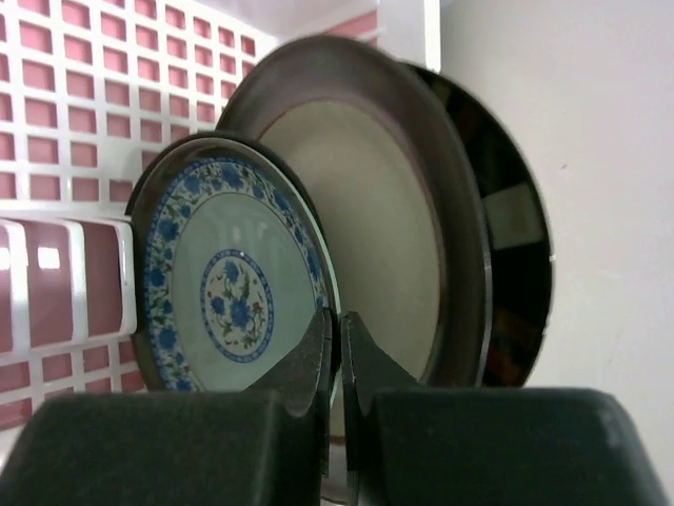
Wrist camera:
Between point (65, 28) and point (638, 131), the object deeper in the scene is point (638, 131).
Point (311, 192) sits twenty-one centimetres from the camera.
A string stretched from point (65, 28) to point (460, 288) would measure twenty-six centimetres.
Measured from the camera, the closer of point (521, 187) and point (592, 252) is point (521, 187).
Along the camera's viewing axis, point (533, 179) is eighteen centimetres out.
